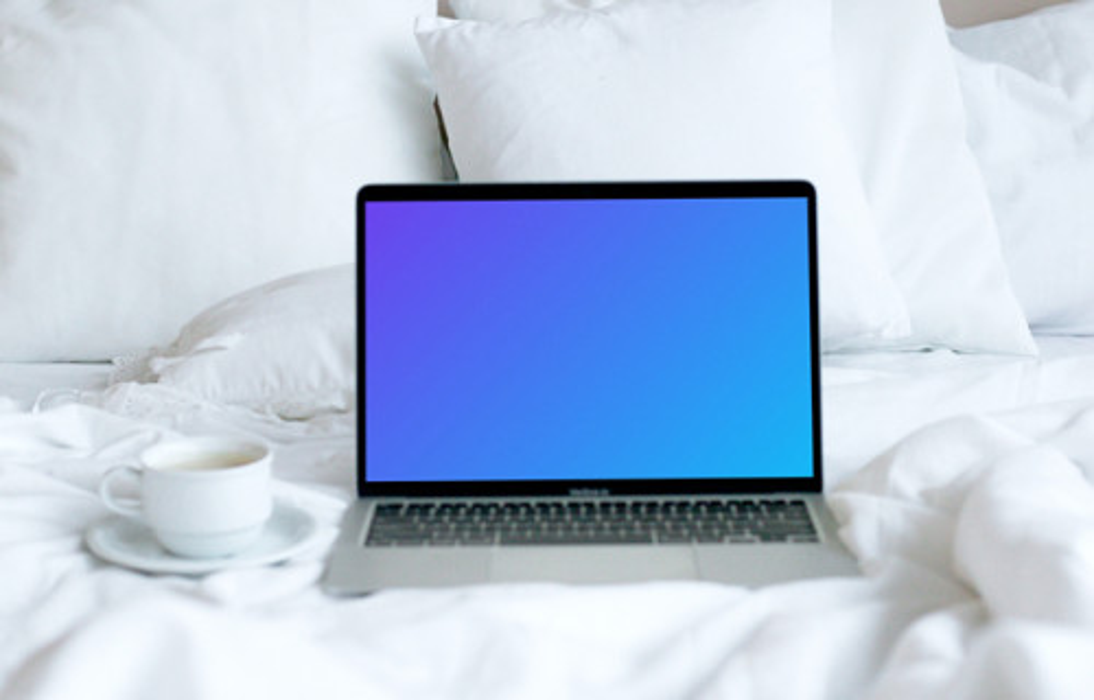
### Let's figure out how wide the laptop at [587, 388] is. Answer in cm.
30

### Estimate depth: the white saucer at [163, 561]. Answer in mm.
1285

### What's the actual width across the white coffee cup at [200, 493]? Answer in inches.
3

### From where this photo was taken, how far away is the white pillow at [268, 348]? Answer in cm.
172

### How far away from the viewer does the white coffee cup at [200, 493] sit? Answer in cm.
128

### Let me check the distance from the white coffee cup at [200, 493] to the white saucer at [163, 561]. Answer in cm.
5

